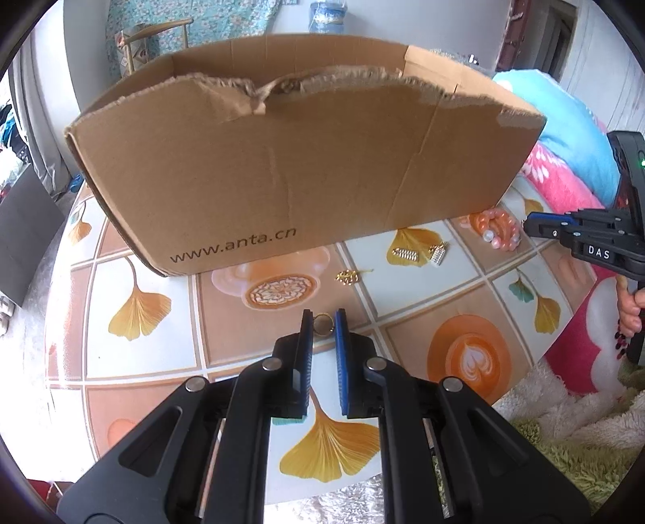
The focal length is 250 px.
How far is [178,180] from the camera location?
8.7cm

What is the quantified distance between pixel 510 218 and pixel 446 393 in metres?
0.22

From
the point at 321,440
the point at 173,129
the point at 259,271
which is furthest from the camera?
the point at 259,271

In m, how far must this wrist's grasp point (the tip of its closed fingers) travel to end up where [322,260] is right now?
0.04

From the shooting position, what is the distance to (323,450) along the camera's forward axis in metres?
0.09

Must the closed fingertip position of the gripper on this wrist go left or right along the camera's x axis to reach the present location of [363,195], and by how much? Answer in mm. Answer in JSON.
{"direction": "right", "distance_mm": 22}

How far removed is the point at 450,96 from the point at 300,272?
13.1 centimetres

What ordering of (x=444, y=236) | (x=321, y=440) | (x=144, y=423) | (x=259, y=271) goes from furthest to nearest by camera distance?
(x=444, y=236) → (x=259, y=271) → (x=321, y=440) → (x=144, y=423)

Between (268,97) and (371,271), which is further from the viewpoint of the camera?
(371,271)

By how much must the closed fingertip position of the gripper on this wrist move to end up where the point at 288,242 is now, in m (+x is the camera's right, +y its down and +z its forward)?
(-0.021, -0.044, 0.018)

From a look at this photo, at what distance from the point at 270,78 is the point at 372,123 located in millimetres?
221

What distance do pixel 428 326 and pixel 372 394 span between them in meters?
0.08

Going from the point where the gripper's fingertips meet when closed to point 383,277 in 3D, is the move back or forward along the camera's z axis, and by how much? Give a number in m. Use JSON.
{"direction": "forward", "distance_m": 0.023}

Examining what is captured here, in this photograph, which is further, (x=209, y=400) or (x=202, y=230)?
(x=202, y=230)

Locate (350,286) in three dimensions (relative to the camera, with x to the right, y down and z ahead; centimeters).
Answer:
(1.6, 1.8, 14.9)

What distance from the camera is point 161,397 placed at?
0.319 ft

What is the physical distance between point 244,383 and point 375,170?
112 millimetres

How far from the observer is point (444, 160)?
0.417 ft

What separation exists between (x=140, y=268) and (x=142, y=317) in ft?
0.13

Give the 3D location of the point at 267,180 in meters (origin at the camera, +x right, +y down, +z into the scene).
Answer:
(-0.025, -0.034, 0.105)

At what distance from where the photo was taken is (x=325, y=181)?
0.12 metres

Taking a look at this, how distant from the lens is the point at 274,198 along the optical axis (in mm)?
116

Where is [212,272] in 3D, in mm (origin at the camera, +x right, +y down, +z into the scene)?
(-71, 10, 146)

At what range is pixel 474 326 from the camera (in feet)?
0.45

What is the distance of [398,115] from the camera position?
9.4 cm

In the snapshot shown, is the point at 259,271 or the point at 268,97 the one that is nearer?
the point at 268,97

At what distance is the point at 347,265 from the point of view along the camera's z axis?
0.515ft
